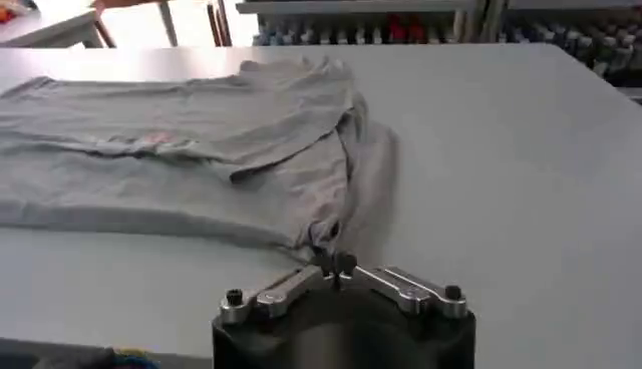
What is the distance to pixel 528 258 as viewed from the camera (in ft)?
0.83

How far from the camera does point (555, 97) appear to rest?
452mm

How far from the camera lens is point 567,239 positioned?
26.7 cm

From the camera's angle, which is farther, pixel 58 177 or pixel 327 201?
pixel 58 177

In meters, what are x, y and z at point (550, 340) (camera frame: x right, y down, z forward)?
(0.142, 0.094, 0.207)

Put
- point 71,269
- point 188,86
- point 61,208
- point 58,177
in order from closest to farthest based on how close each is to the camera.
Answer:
point 71,269
point 61,208
point 58,177
point 188,86

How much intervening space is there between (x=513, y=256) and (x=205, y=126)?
1.194 feet

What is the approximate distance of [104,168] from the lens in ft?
1.16

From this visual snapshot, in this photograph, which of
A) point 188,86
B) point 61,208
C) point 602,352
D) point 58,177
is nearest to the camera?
point 602,352

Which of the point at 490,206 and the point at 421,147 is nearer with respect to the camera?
the point at 490,206

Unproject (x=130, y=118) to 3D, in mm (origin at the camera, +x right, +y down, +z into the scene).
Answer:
(-265, -98, 450)

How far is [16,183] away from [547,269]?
0.50 metres

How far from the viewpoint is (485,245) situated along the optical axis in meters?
0.27

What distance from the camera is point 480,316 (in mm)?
221

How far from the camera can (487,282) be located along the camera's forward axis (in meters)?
0.24

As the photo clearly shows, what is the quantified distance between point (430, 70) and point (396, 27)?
908 millimetres

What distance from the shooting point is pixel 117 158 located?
1.193 feet

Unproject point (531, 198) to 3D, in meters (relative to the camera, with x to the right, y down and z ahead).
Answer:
(0.191, 0.006, 0.305)

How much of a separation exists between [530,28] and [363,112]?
128.6 cm

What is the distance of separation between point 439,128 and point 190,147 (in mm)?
290

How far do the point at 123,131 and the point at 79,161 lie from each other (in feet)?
0.23

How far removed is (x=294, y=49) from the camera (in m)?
0.65

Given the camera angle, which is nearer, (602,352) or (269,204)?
(602,352)
